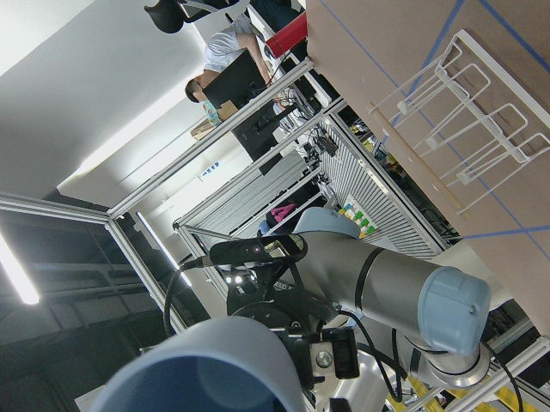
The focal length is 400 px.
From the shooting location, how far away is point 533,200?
77.2 cm

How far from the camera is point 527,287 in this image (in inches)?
42.39

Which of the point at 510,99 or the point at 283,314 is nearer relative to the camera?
the point at 283,314

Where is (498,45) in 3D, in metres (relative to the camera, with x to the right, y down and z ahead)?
(0.327, -0.234, 0.577)

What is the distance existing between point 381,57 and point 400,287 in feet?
2.189

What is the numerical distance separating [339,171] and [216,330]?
96.56 inches

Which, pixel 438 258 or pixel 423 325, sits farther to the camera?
pixel 438 258

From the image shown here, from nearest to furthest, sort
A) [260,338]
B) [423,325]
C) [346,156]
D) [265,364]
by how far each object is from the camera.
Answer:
[265,364] < [260,338] < [423,325] < [346,156]

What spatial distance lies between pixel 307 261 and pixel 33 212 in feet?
3.336

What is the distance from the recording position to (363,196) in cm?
242.6

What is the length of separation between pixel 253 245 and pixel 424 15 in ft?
1.831

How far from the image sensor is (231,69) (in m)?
2.139

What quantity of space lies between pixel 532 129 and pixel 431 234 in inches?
47.18

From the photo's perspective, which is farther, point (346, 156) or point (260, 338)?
point (346, 156)

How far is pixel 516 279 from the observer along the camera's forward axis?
43.13 inches

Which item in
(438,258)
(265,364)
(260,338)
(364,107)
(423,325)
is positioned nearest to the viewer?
(265,364)

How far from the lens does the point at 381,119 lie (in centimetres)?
67.9

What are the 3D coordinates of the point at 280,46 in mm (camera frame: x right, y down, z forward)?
(18, -509, 1276)

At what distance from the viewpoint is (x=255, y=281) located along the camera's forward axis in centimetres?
38.2

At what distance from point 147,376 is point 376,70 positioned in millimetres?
966

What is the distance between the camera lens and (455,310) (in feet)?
1.305

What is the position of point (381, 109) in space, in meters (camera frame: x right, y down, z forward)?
(0.308, -0.275, 1.143)

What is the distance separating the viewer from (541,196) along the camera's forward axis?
737 millimetres
